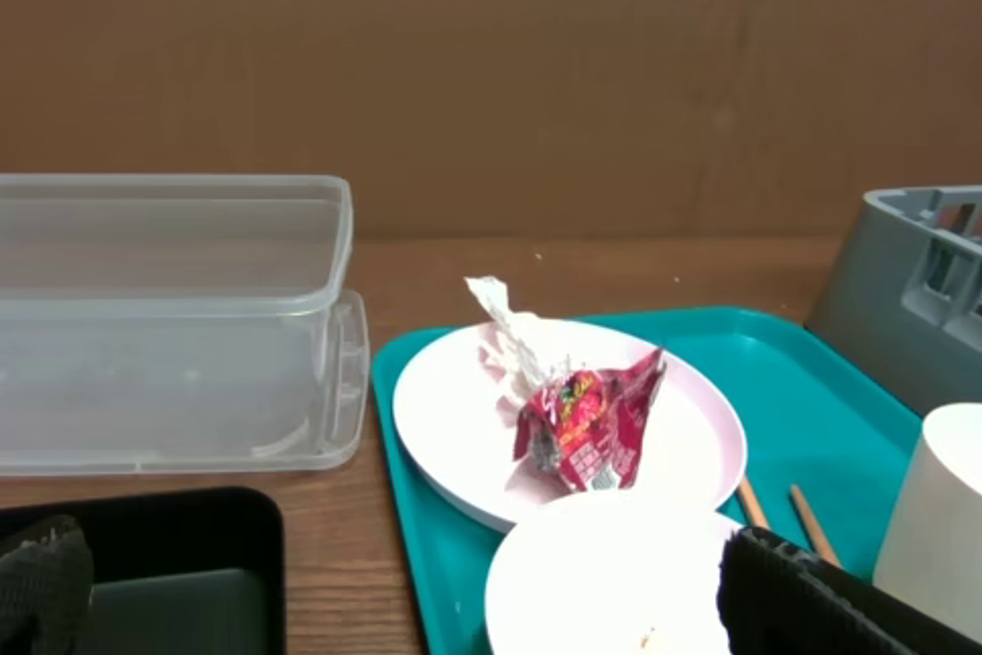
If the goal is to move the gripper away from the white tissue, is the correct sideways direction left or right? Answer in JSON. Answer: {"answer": "left"}
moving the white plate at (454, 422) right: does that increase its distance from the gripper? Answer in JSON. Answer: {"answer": true}
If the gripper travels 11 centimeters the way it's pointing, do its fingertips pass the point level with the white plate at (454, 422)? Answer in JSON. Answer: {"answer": false}
